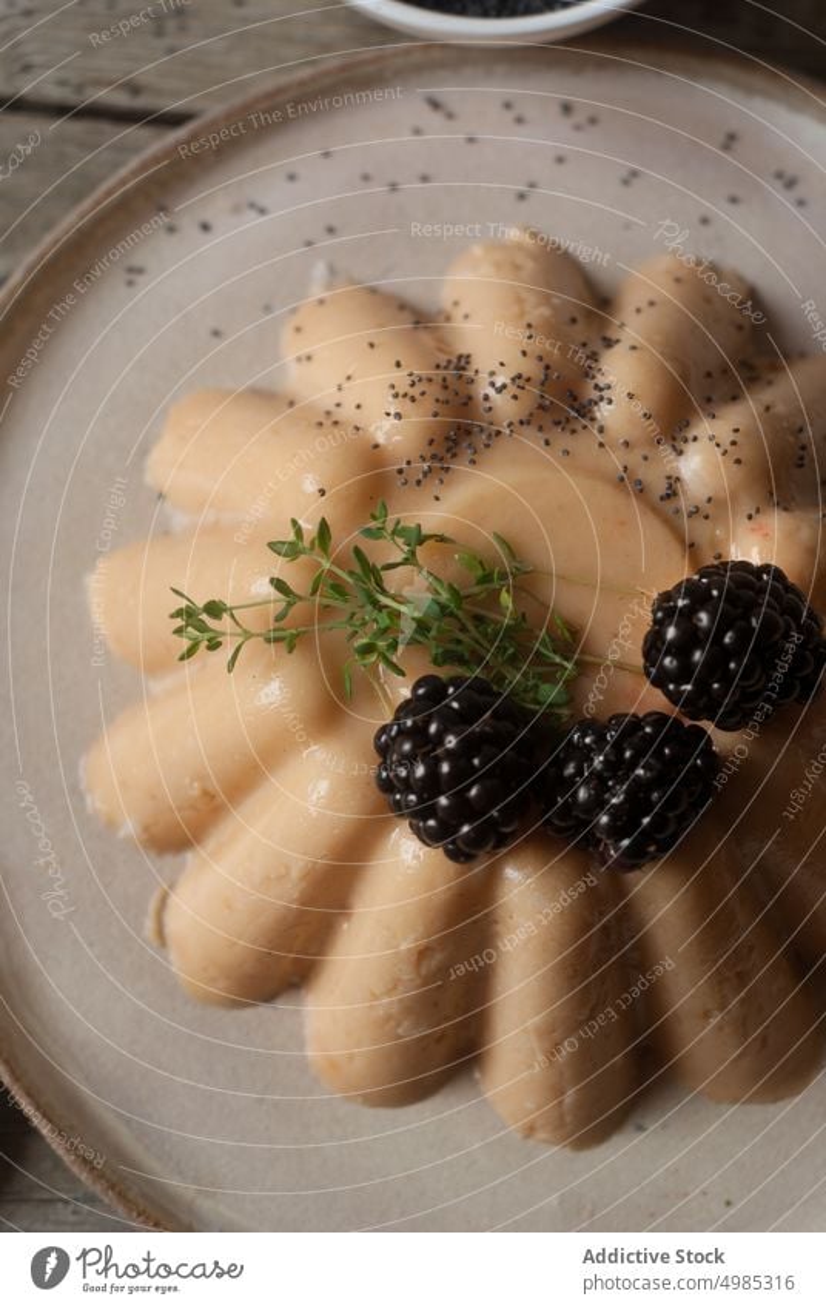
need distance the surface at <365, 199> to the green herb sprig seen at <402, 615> 9.2 cm
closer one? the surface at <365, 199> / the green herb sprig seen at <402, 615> the green herb sprig seen at <402, 615>
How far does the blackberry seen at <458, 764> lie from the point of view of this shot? 27.3 cm
